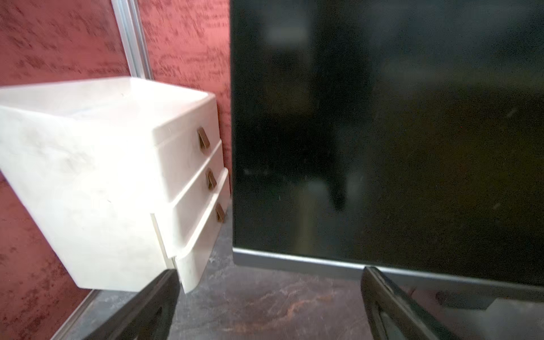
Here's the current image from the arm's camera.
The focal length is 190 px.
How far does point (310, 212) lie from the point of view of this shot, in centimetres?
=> Depth: 11.1 centimetres.
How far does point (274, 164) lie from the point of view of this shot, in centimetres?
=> Depth: 9.9 centimetres.
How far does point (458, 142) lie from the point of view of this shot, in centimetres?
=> Depth: 8.9 centimetres.
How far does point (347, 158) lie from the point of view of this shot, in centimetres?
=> Depth: 9.5 centimetres.
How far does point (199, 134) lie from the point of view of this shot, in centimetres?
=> Depth: 32.3 centimetres.
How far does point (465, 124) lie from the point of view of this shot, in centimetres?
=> Depth: 8.5 centimetres.
